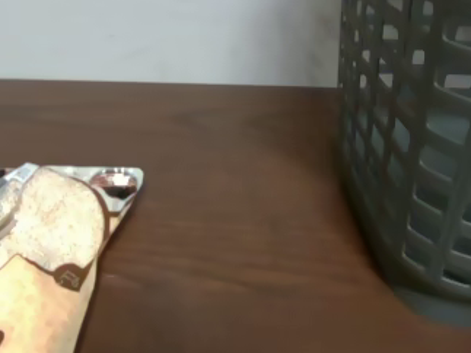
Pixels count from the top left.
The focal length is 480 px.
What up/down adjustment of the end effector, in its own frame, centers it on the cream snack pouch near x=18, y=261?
Down by 0.125 metres
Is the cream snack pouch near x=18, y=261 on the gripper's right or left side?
Left
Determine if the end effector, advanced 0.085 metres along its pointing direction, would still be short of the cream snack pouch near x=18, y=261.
Yep
